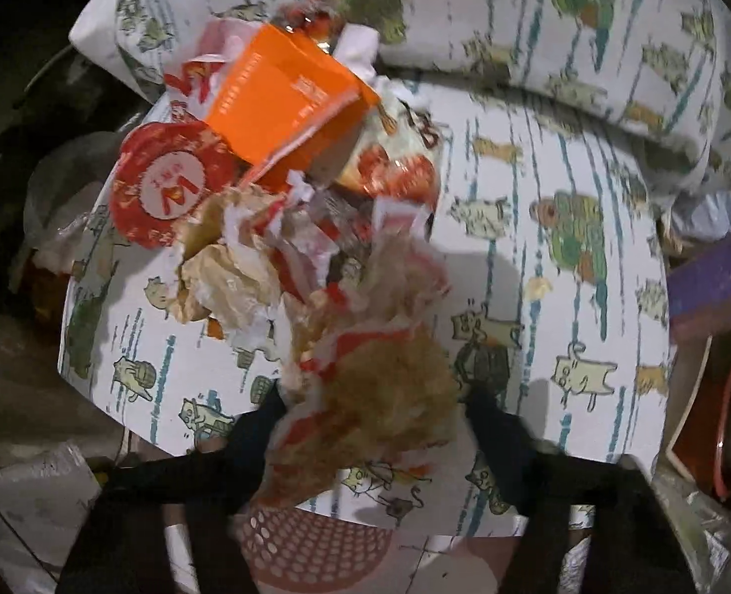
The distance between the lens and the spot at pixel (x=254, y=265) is 0.11 meters.
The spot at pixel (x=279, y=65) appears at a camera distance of 0.14 meters.
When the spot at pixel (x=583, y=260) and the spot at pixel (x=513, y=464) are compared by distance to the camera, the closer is the spot at pixel (x=513, y=464).
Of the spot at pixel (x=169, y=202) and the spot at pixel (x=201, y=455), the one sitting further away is the spot at pixel (x=169, y=202).
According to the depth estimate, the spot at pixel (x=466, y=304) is 0.17 meters from the camera.
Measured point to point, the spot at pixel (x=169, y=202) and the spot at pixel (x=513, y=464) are 0.22 meters apart.
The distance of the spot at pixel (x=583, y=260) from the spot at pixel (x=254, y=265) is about 0.20 meters.
